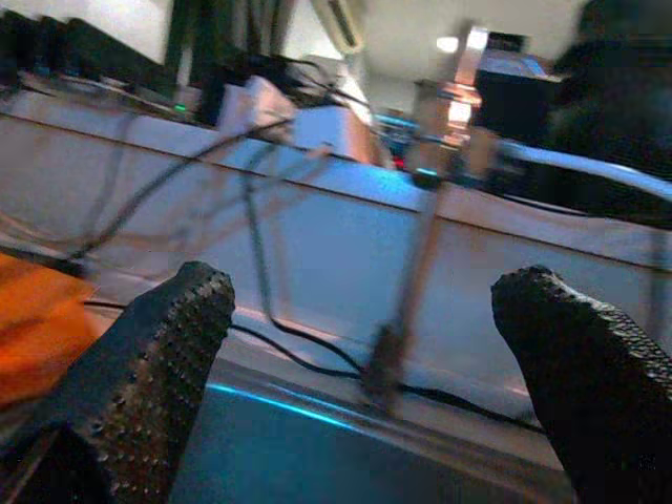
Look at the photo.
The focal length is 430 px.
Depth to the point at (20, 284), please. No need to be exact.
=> Roughly 41 centimeters
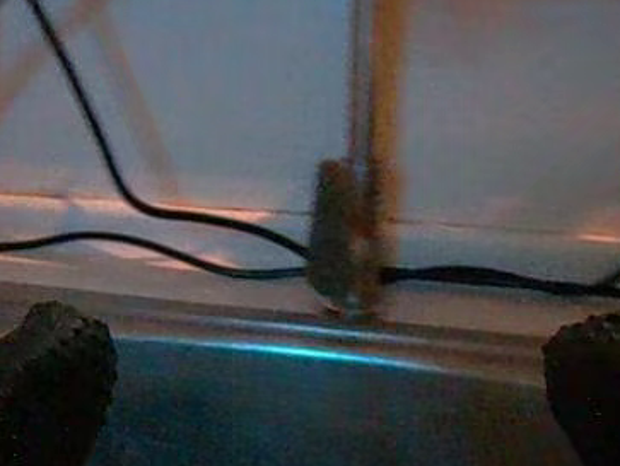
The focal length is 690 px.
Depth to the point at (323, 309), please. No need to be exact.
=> Roughly 39 centimeters
